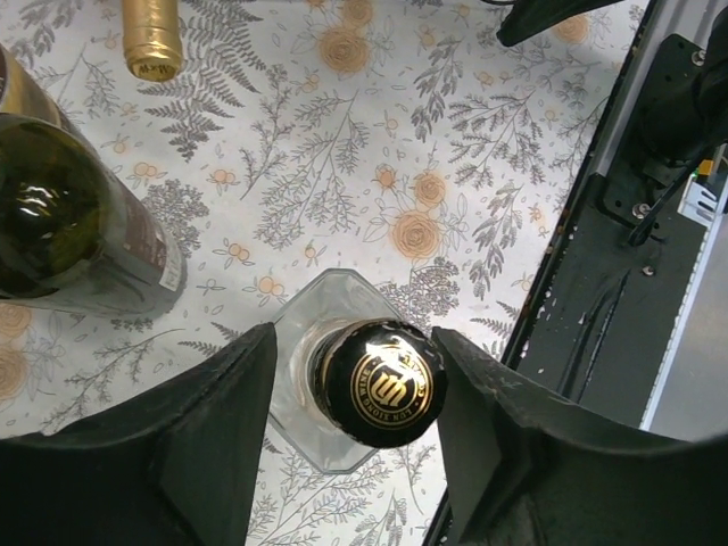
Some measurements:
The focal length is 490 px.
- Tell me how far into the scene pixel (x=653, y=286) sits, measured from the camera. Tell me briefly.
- Around 0.431 meters.
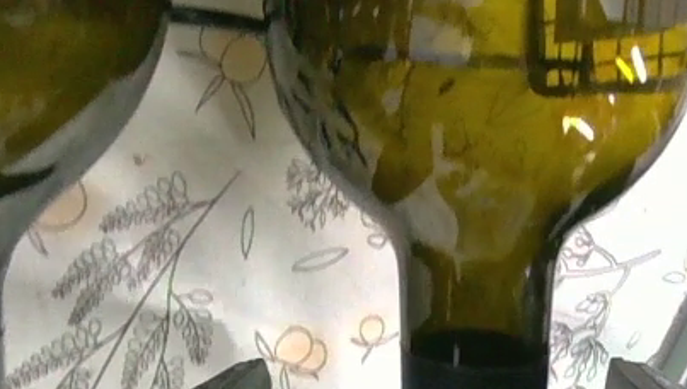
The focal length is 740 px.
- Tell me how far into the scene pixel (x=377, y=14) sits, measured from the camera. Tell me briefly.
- Around 0.108 meters.
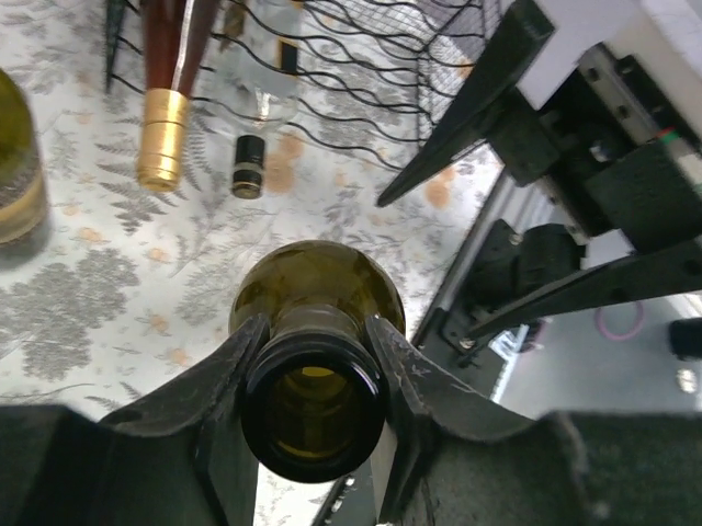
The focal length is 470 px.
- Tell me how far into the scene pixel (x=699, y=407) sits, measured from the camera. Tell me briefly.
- Around 0.791 meters.
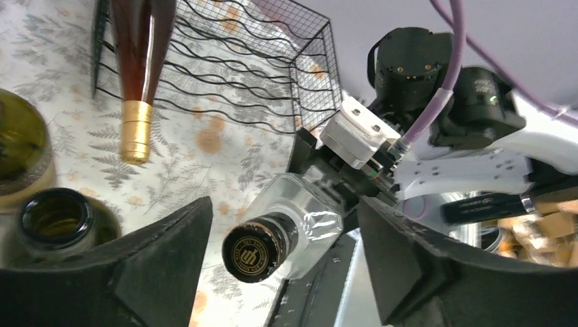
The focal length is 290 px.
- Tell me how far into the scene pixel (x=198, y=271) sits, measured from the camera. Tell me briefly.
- Around 0.123 meters.
